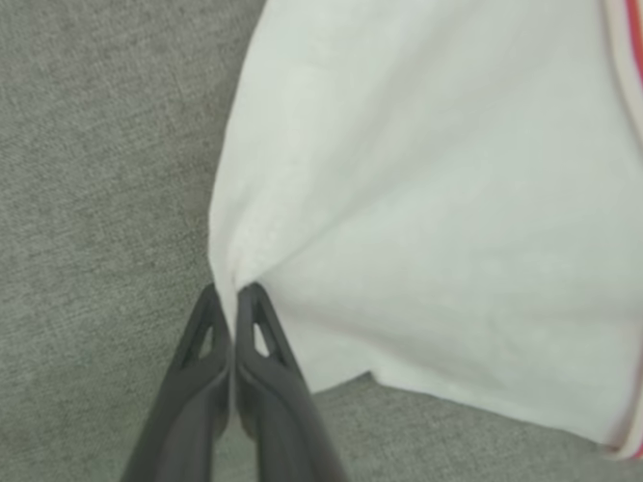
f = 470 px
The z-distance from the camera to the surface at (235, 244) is 0.112 m.
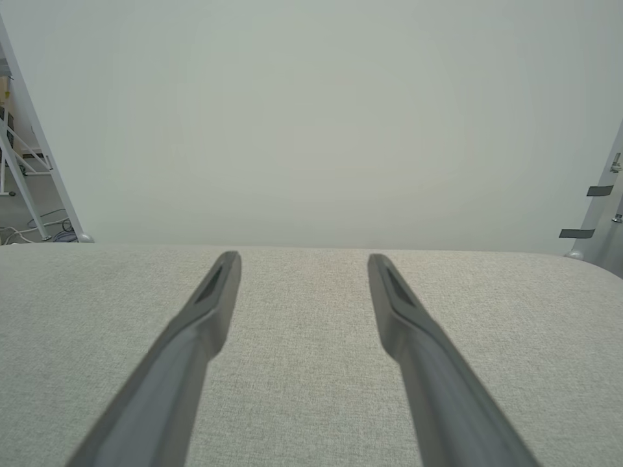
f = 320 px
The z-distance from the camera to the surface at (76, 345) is 0.305 m.
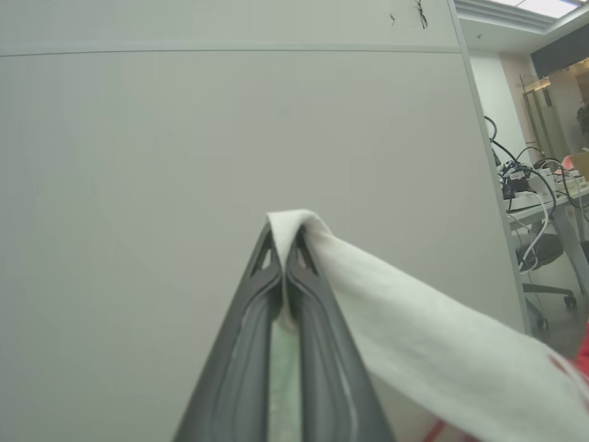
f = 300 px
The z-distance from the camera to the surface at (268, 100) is 0.558 m.
